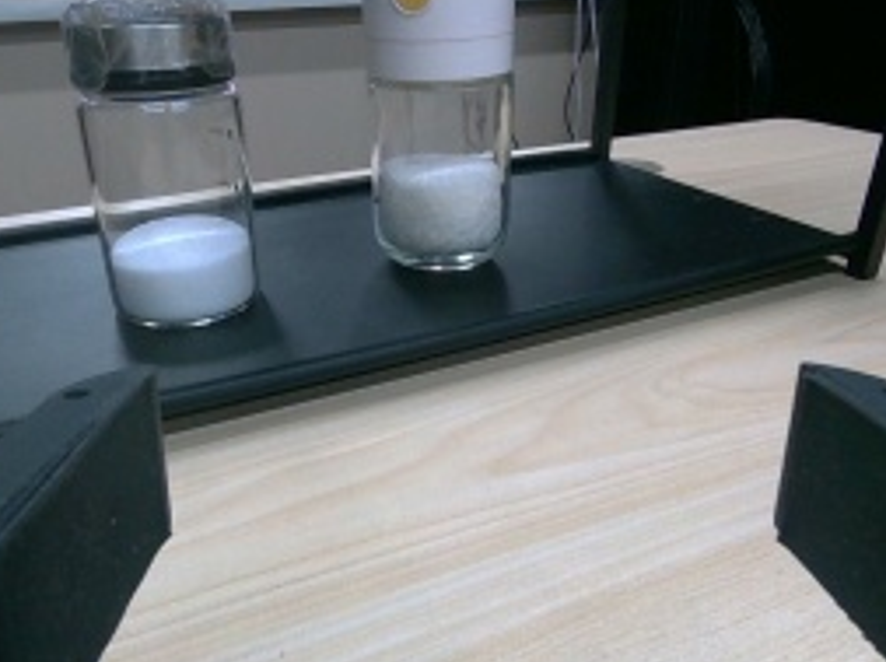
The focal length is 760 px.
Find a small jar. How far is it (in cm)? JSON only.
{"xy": [159, 110], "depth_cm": 25.0}
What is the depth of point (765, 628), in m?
0.17
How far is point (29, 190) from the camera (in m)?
1.51
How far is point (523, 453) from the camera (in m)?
0.23
